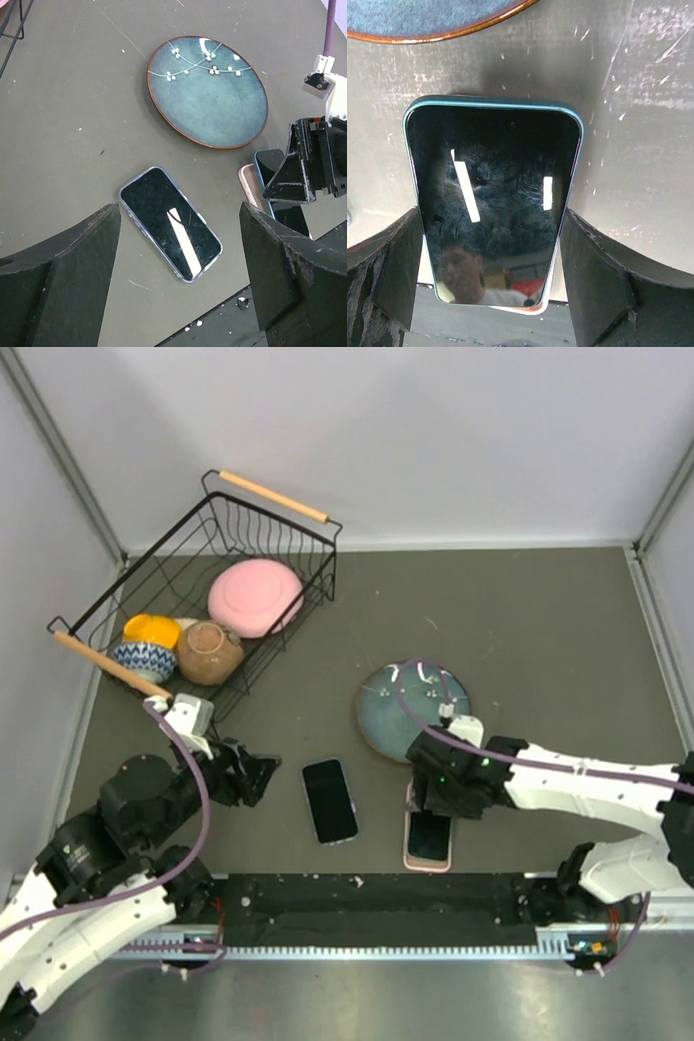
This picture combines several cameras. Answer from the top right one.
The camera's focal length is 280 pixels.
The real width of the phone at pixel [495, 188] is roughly 7 cm.
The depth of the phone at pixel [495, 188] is 13 cm.
